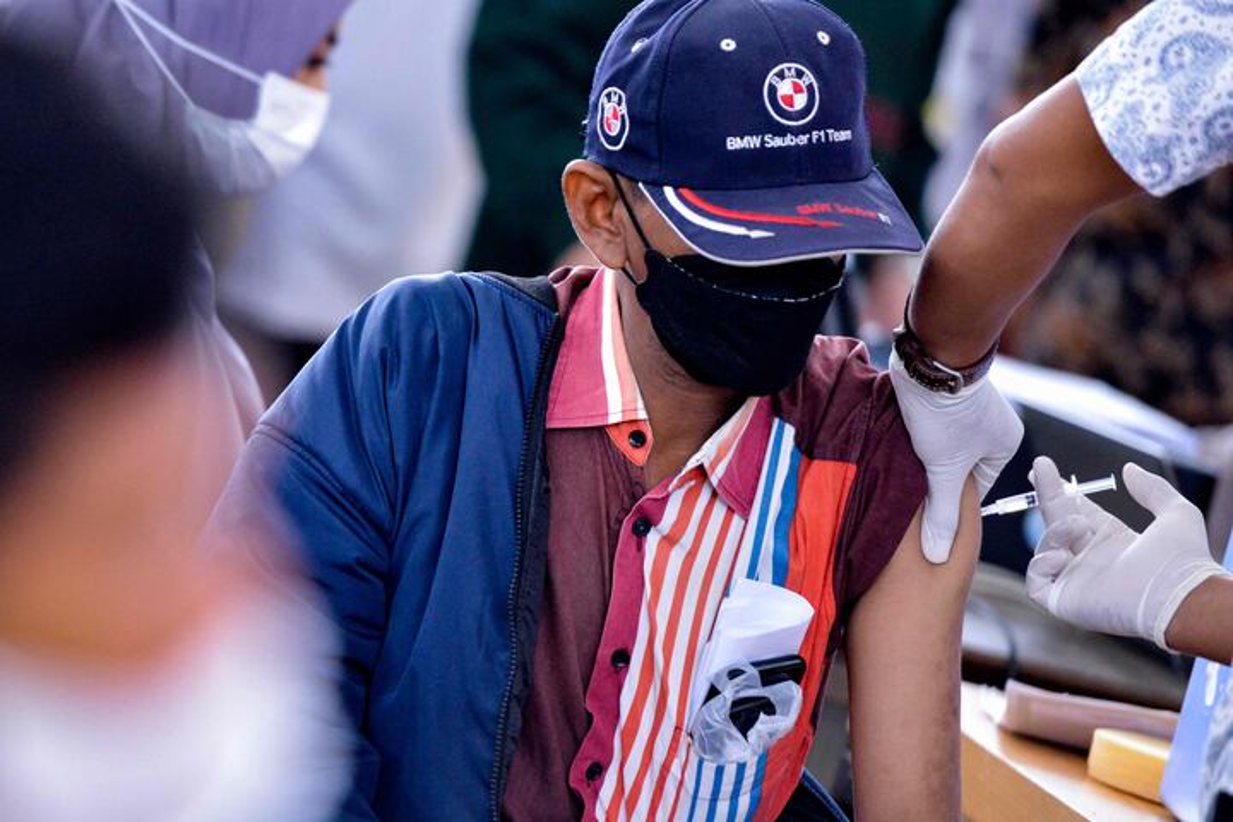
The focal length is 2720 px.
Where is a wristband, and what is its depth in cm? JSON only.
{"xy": [934, 367], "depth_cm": 191.5}
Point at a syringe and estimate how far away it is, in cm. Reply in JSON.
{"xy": [1033, 497], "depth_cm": 208.4}
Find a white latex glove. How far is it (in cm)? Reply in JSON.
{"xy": [954, 447], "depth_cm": 192.1}
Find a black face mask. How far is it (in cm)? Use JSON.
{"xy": [735, 315], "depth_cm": 190.6}
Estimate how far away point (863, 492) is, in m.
1.951
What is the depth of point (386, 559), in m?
1.895
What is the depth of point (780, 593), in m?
1.919
